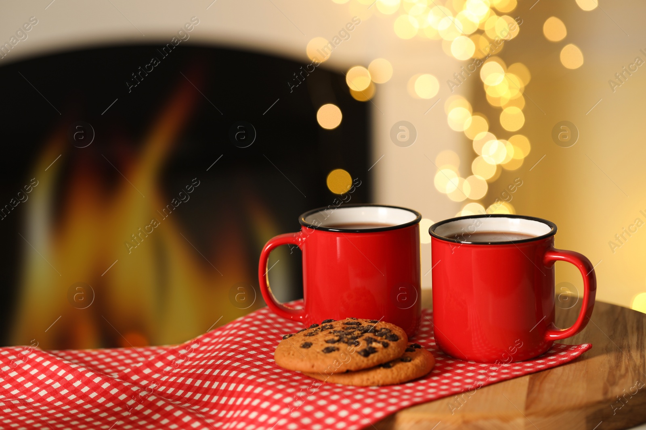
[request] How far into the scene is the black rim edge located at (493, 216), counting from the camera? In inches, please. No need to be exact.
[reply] Approx. 24in
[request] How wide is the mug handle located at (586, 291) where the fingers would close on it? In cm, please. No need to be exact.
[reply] Approx. 4cm
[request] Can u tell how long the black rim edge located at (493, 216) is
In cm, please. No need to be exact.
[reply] Approx. 9cm
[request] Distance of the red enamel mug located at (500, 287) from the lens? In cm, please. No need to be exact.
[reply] Approx. 57cm
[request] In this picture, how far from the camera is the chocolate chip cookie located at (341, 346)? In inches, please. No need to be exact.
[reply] Approx. 22in
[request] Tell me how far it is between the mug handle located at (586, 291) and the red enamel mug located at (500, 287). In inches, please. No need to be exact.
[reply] Approx. 2in
